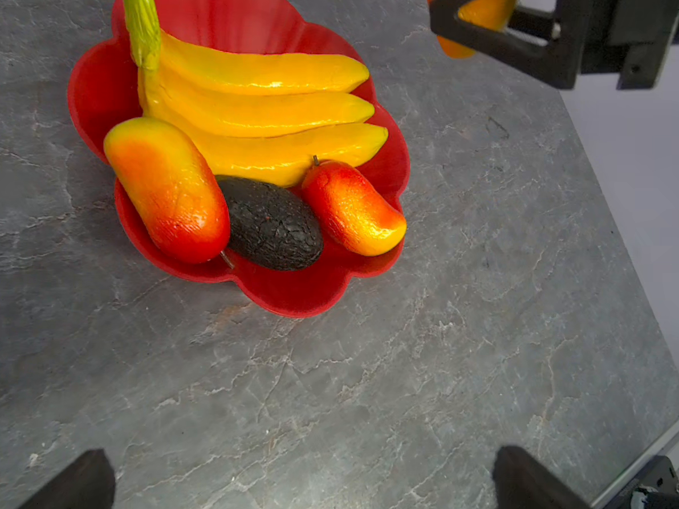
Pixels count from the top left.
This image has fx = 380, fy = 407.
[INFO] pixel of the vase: Vase not visible.
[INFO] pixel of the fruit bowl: (244, 17)
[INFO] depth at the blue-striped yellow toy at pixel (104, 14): Blue-striped yellow toy not found.
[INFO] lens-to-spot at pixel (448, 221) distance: 43.7 cm.
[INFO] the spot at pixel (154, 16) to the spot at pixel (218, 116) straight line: 6.5 cm.
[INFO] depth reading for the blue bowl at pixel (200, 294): Can't see any blue bowl.
